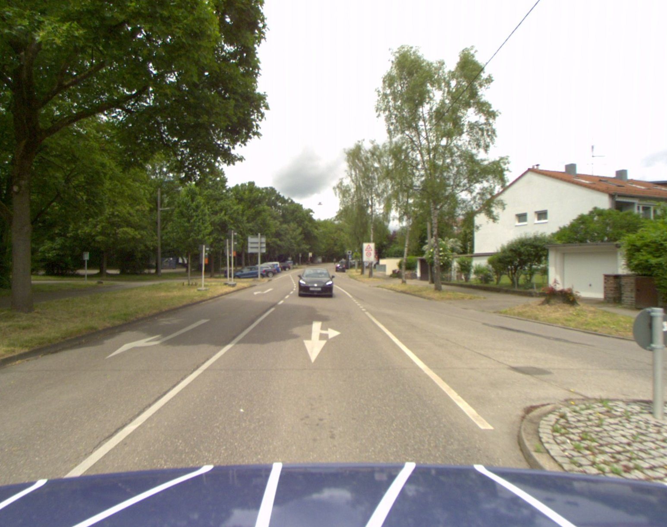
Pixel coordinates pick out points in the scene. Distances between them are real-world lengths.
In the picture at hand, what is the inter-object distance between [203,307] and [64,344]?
8.09 meters

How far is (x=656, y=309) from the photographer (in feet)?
48.5

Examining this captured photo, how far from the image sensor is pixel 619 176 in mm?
41608

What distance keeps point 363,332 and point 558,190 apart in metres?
31.7

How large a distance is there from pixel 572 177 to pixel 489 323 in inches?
1155

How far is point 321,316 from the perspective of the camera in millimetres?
13217

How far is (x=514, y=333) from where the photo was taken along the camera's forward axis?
11.2 metres

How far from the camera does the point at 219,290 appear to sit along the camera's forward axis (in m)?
21.7

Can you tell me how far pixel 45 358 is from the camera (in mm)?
6732

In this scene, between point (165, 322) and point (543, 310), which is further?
point (543, 310)

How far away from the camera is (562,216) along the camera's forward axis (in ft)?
116

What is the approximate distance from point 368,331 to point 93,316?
8.06 m

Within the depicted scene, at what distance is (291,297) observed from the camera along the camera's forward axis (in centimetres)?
2009

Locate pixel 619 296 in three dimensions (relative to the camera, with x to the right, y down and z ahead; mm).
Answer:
(11306, 1370, 17773)

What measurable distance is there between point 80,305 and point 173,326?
501 cm

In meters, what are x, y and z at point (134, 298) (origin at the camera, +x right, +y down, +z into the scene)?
(-9.13, 1.58, 16.69)

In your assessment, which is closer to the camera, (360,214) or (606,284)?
(606,284)

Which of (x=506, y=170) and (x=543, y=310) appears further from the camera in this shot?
(x=506, y=170)

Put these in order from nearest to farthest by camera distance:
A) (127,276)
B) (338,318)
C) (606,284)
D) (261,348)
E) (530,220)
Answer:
1. (261,348)
2. (338,318)
3. (606,284)
4. (127,276)
5. (530,220)

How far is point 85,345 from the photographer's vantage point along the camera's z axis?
7.95m

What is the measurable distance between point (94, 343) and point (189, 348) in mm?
2417

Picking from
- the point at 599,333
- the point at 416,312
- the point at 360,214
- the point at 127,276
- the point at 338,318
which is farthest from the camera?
the point at 360,214

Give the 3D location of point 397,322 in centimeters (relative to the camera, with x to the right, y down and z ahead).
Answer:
(180, 178, 1229)
